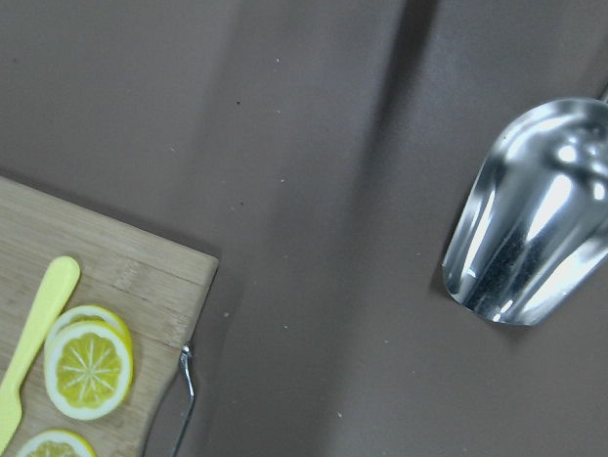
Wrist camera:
Depth of the spot at pixel (544, 248) from the viewer?
Answer: 28 cm
Need the farther of the spot at pixel (295, 121) and the spot at pixel (512, 228) from the camera.
Answer: the spot at pixel (295, 121)
How much distance separates the camera from the spot at pixel (401, 20)?
Answer: 34 cm
Give me the depth of the spot at pixel (32, 171).
Answer: 34 cm
